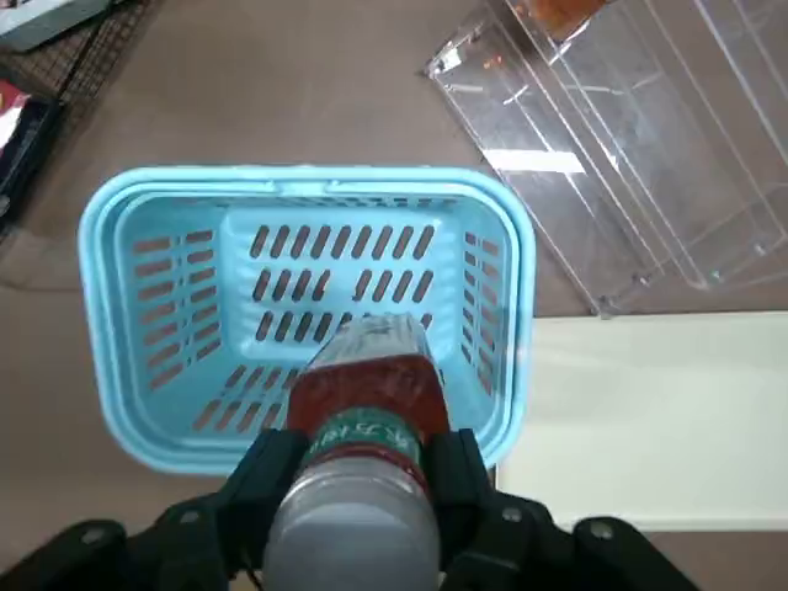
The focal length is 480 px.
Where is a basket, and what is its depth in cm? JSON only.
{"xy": [223, 273], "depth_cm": 50.7}
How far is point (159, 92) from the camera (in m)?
0.481
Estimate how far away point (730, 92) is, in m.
0.463
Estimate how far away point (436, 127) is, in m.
0.480
